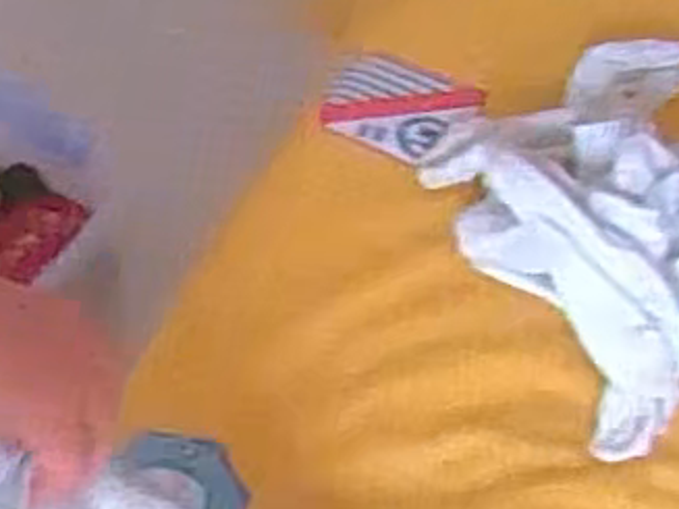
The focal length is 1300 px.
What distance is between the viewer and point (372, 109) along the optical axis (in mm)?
797

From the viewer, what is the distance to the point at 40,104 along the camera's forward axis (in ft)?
3.610

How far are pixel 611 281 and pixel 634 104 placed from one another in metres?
0.156

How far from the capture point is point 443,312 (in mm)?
740

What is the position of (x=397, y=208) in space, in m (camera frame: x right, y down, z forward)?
(0.034, -0.027, 0.766)

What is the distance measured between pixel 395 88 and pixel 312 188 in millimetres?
95

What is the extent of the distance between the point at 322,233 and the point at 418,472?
0.491 feet

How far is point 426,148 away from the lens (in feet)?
2.604

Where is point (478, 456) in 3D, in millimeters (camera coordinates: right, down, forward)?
(73, 106, 698)

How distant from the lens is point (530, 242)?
716 mm

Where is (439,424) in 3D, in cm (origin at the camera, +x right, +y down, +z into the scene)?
(5.3, 9.1, 70.6)

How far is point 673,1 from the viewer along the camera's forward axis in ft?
3.368

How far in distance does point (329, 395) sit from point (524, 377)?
4.26 inches

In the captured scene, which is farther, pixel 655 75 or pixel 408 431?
pixel 655 75

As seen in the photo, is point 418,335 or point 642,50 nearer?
point 418,335

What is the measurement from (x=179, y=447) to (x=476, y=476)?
0.512ft

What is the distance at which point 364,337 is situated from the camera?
728 mm

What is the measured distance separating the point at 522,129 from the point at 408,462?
207 millimetres

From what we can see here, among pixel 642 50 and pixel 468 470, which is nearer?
pixel 468 470

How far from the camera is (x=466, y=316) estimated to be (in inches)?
29.15

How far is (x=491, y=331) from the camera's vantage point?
737 mm
